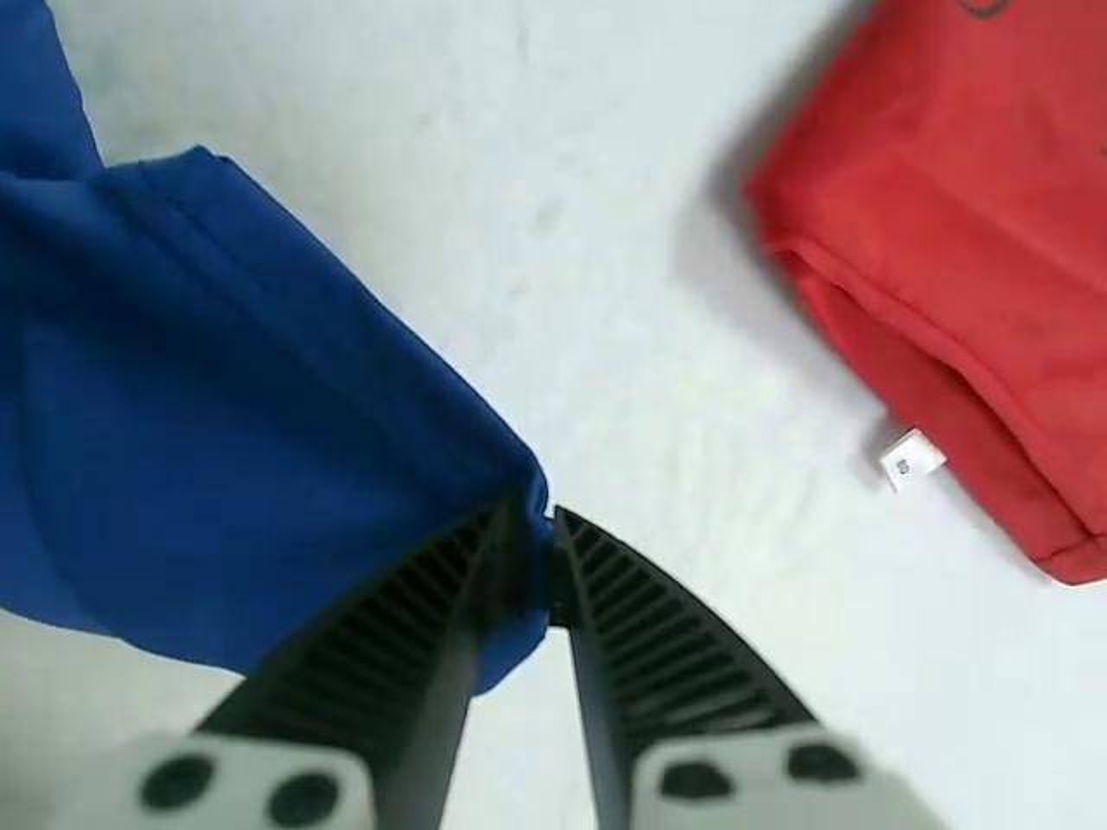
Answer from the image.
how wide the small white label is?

Roughly 1.5cm.

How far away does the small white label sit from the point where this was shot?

Roughly 22.4cm.

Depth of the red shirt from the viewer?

Roughly 19.9cm.

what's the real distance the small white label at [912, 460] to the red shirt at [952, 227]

Roughly 6.6cm.

